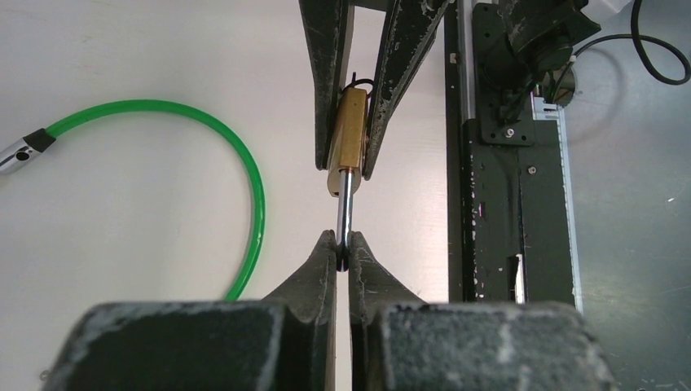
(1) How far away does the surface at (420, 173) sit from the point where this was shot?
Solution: ~42.1 cm
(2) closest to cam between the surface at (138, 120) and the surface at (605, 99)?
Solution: the surface at (138, 120)
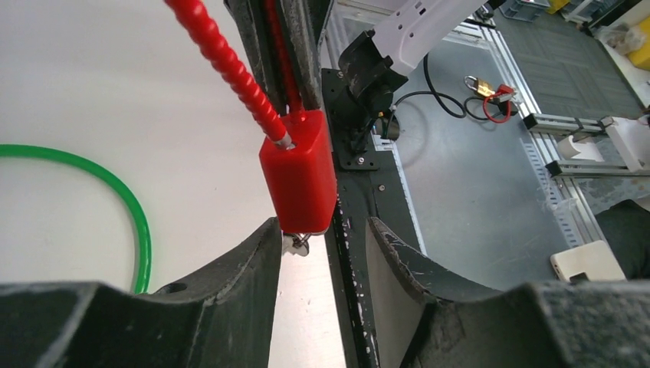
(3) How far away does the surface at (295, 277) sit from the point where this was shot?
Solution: ~41.2 cm
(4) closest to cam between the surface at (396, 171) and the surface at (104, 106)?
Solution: the surface at (104, 106)
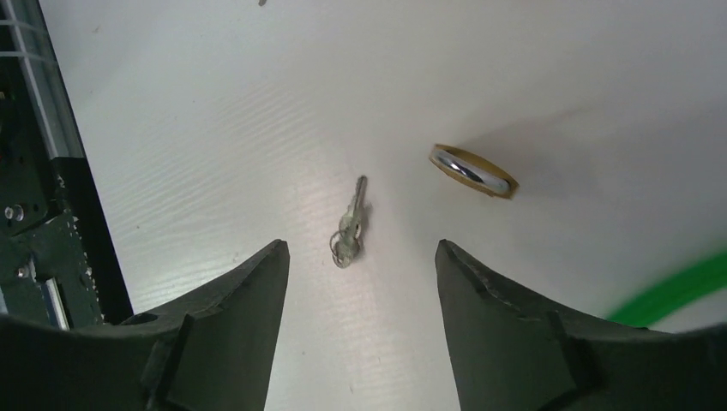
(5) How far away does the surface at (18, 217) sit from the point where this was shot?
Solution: ~29.5 cm
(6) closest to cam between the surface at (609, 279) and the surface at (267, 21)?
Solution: the surface at (609, 279)
